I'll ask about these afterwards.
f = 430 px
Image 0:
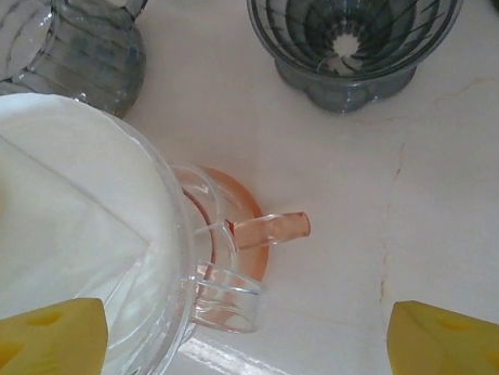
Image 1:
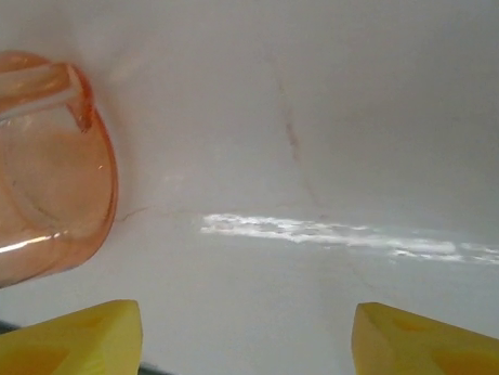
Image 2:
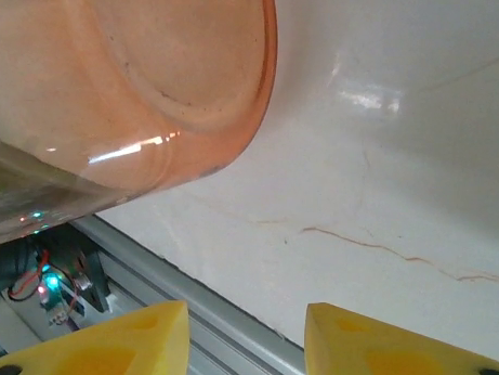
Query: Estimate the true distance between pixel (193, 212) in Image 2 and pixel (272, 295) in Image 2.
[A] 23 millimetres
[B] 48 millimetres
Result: [B]
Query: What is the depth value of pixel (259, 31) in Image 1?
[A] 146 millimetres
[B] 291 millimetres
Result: [A]
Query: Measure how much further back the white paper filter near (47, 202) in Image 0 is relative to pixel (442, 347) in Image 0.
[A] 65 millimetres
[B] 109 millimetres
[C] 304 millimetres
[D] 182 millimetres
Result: [A]
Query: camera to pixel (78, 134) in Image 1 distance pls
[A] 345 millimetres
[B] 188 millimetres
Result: [B]
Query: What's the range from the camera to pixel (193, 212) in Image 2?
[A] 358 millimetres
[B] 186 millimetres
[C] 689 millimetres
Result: [B]
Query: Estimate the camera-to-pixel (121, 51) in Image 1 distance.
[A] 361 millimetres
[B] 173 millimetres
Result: [B]
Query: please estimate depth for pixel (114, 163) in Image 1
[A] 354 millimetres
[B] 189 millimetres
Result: [B]
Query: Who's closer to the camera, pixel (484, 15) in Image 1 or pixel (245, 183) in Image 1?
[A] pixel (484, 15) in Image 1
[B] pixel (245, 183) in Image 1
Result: [A]
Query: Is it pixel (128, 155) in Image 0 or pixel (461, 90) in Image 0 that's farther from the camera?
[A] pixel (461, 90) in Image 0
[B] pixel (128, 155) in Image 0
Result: [A]
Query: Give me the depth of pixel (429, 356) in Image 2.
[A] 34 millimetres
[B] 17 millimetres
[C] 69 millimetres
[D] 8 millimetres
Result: [C]
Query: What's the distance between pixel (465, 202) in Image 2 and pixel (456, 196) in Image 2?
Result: 2 millimetres
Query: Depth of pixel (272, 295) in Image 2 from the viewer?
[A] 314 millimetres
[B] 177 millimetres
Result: [B]
